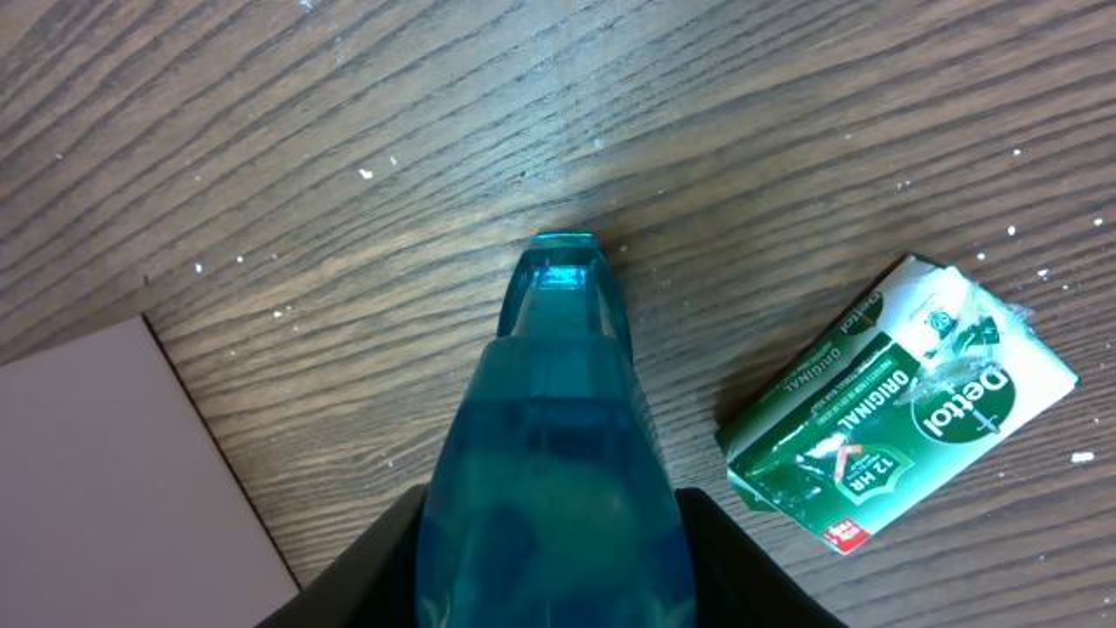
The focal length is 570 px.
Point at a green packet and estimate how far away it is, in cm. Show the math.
Location: (928, 374)
Edge pixels: (786, 514), (1005, 306)
Size in the image = √((1005 − 786)² + (514 − 306)²) = 302 px
Real size ≈ 8.6 cm
Depth = focal length × real size ÷ size in the image = 570 × 8.6 ÷ 302 = 16.2 cm
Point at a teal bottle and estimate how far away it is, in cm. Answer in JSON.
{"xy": [551, 539], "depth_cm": 6.5}
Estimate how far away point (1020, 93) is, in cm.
16.2
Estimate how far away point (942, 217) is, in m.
0.174
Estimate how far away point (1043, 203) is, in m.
0.170
